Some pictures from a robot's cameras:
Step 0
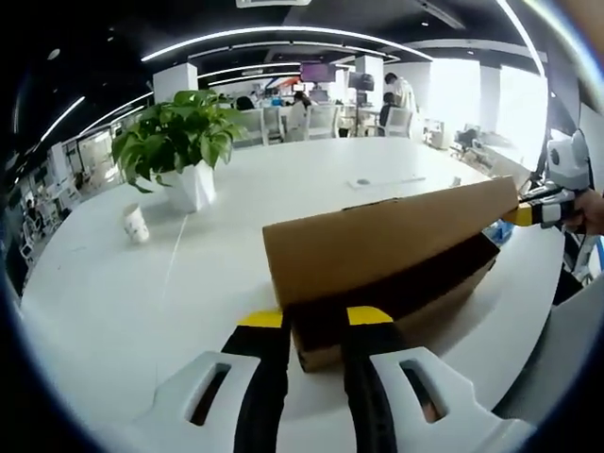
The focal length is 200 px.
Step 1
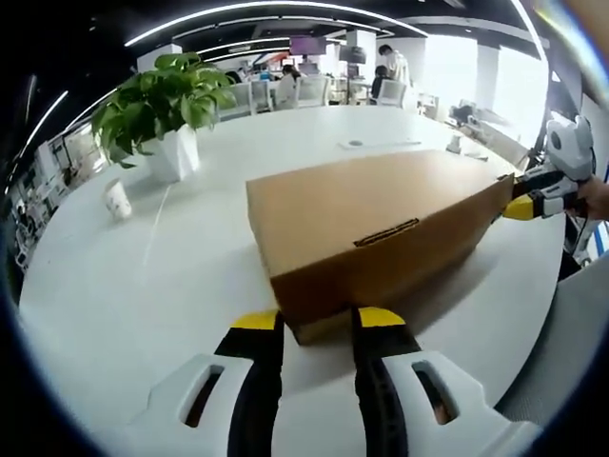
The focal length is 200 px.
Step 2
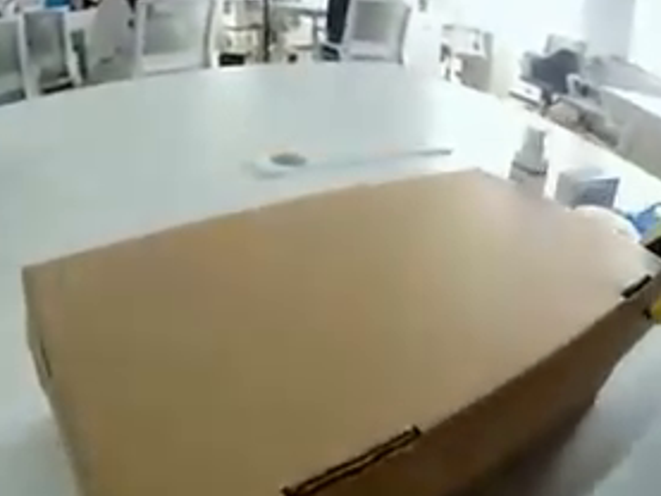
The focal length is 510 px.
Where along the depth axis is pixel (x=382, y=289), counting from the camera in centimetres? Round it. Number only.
18
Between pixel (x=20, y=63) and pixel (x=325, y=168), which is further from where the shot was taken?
pixel (x=20, y=63)
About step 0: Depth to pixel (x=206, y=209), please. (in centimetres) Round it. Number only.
47
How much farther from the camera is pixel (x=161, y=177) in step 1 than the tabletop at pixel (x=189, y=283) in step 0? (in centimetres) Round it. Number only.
11
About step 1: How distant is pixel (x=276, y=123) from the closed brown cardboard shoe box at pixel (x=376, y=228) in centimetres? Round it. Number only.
74
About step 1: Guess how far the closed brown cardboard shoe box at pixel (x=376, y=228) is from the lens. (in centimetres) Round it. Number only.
10
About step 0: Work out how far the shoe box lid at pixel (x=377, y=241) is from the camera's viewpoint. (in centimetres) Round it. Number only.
10
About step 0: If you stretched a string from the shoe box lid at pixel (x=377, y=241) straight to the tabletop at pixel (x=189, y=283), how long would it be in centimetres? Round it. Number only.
31
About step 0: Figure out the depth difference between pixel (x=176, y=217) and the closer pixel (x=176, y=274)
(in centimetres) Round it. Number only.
15
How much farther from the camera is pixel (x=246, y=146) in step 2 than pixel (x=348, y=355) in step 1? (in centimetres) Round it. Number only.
45
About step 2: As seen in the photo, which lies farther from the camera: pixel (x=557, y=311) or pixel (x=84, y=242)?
pixel (x=84, y=242)
